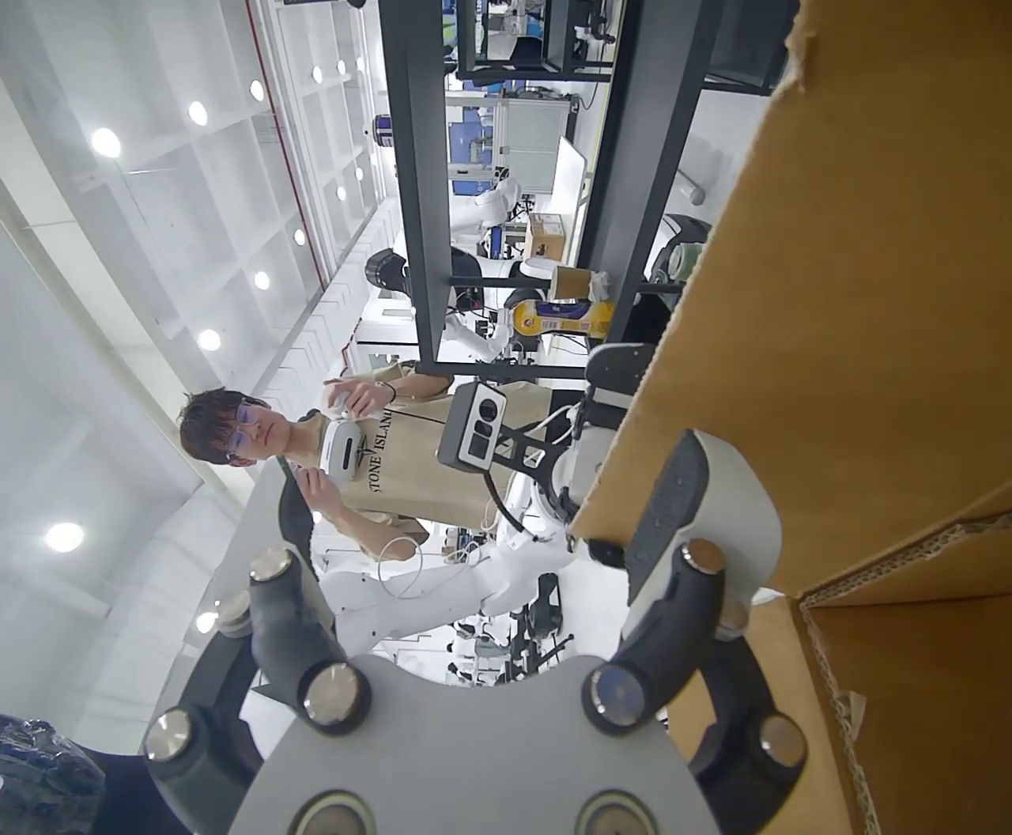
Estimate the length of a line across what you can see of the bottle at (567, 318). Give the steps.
Actual span ~ 16.7 cm
Endpoints: (512, 318), (610, 319)
Apparent span = sqrt((610 - 512)**2 + (319 - 318)**2) = 98 px
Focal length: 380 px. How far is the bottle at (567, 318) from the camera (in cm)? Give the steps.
Depth = focal length * actual span / apparent span = 380 * 16.7 / 98 = 64.8 cm
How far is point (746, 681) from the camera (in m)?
0.072
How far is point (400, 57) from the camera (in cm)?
39.7
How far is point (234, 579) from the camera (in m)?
0.082
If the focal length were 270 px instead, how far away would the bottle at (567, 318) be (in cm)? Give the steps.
Depth = focal length * actual span / apparent span = 270 * 16.7 / 98 = 46.0 cm
